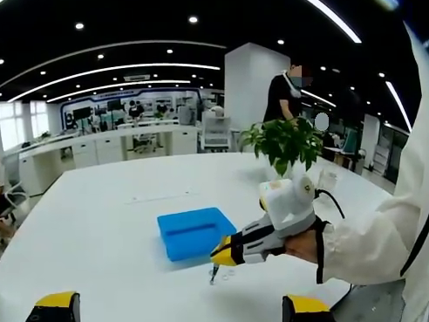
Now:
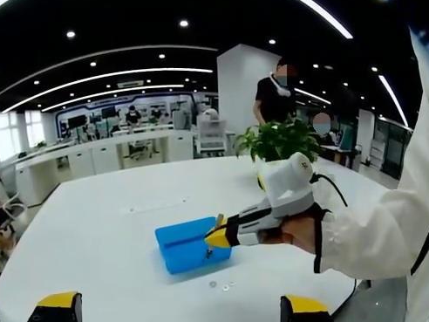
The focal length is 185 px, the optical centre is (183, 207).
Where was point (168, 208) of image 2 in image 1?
[171, 199]
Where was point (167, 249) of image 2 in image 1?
[169, 236]
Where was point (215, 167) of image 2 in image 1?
[219, 163]
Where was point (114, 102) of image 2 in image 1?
[120, 95]
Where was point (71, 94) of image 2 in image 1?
[77, 86]
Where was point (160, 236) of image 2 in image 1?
[162, 224]
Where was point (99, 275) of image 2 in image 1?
[99, 260]
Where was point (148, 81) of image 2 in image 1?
[155, 76]
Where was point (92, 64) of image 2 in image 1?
[100, 56]
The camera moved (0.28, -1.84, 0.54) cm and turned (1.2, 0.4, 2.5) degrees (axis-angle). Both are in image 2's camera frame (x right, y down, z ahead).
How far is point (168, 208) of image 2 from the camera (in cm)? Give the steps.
Match in image 1: (171, 199)
Lens distortion: small
Corrected for the turn = (171, 199) rotated by (-1.2, -0.4, -2.5) degrees = (169, 203)
Disparity in y = 203 - 208 = -5 px, too small to triangulate
Depth ≈ 65.0 cm
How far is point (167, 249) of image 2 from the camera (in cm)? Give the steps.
Match in image 1: (169, 236)
Lens distortion: small
Corrected for the turn = (169, 236) rotated by (-1.2, -0.4, -2.5) degrees = (169, 241)
Disparity in y = 241 - 249 = -8 px, too small to triangulate
Depth ≈ 46.0 cm
